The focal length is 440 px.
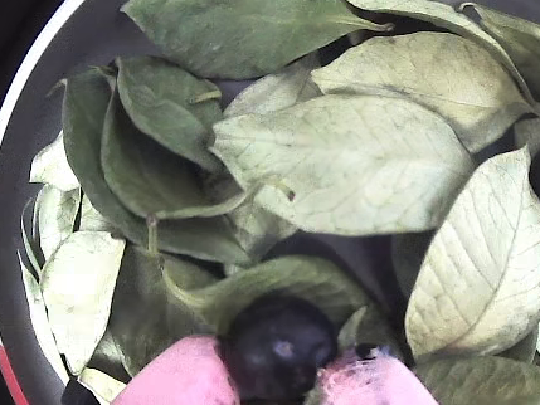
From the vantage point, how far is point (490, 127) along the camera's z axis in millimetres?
105

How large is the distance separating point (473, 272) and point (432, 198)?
0.017m

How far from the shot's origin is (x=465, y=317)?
8.8 cm

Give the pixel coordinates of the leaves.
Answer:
(348, 159)

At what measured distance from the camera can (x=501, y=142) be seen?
105 millimetres

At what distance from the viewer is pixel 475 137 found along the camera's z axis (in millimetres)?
105

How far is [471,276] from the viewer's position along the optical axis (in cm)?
8.7

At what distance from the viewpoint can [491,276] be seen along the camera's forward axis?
0.285ft

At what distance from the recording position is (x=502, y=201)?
0.287 feet

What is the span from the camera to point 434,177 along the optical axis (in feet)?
0.294

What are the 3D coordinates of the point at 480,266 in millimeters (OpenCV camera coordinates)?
(43, 13, 87)

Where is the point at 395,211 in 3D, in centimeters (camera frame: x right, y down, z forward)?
(2.6, 0.2, 8.9)
